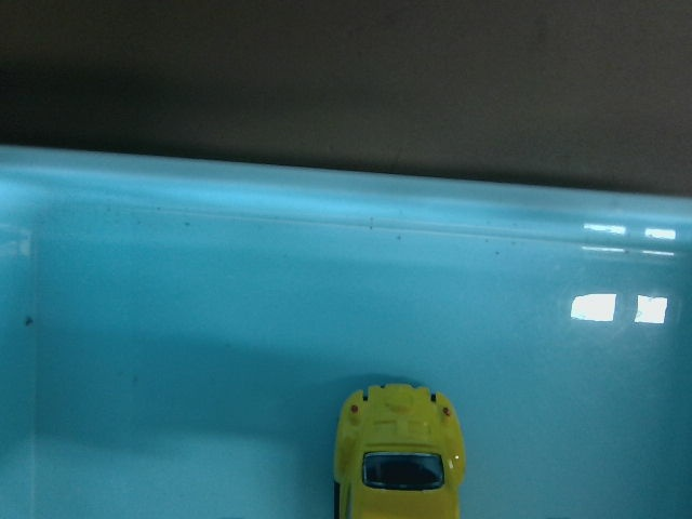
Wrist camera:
| range to point (397, 415) (centimeters) | 17.1 |
| point (329, 148) depth (from camera) (centimeters) | 19.2 |
| camera-to-point (397, 300) distance (centimeters) | 19.6 |
| depth to point (389, 226) (centimeters) | 19.3 |
| lens-to-point (24, 393) distance (centimeters) | 19.7 |
| distance camera to point (96, 466) (centimeters) | 20.2 |
